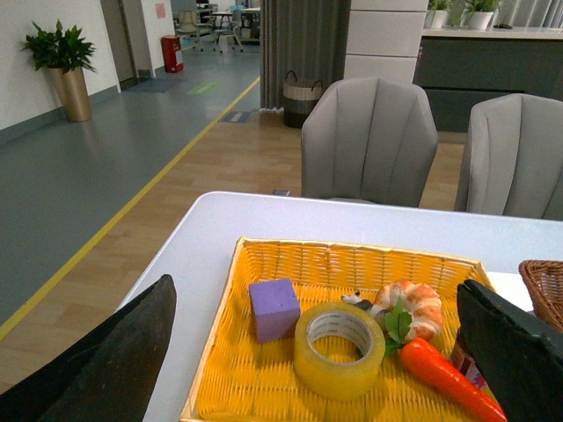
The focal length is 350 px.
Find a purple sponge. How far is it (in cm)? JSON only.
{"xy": [276, 308], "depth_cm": 44.4}
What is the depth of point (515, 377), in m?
0.078
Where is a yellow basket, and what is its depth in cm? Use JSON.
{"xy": [244, 381], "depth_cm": 42.6}
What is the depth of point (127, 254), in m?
1.829
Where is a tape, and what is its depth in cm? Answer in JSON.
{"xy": [335, 380], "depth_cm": 38.6}
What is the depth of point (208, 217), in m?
0.782
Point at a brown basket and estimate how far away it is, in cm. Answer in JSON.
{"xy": [542, 276], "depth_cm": 53.7}
